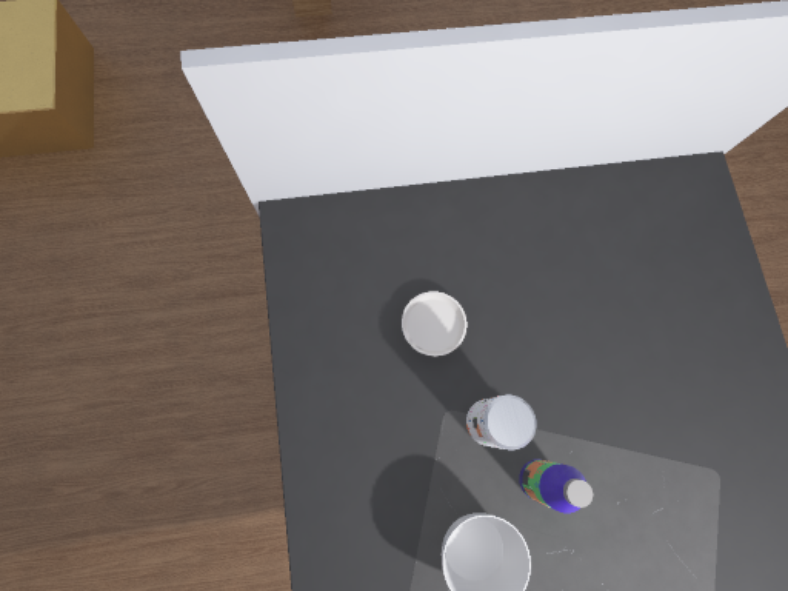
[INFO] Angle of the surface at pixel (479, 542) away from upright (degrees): 90°
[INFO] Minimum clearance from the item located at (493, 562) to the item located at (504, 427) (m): 0.082 metres
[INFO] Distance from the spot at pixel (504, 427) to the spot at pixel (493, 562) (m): 0.215 metres
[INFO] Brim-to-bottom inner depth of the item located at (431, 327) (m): 0.014 metres
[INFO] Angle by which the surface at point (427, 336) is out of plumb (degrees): 90°
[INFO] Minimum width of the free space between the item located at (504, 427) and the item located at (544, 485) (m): 0.044 metres
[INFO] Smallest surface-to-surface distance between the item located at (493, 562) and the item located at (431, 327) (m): 0.216 metres
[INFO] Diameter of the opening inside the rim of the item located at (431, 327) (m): 0.091 metres
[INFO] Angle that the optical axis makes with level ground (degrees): 76°
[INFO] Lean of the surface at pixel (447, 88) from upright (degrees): 0°
